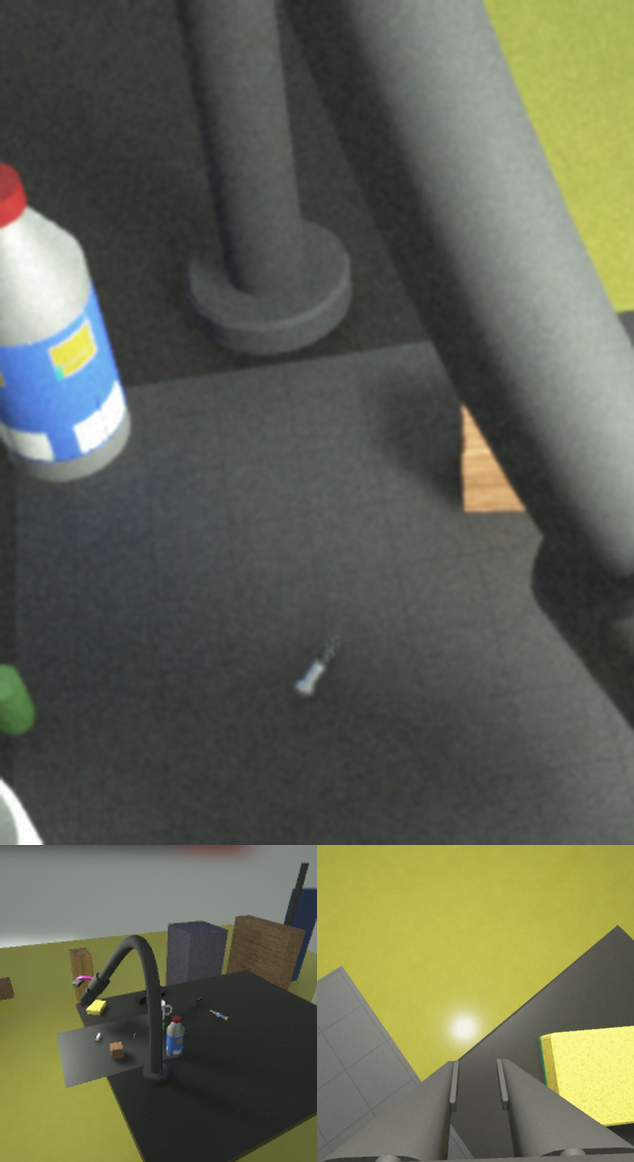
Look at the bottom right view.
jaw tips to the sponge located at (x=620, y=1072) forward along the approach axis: 4.4cm
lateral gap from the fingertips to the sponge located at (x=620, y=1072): right by 10.1cm
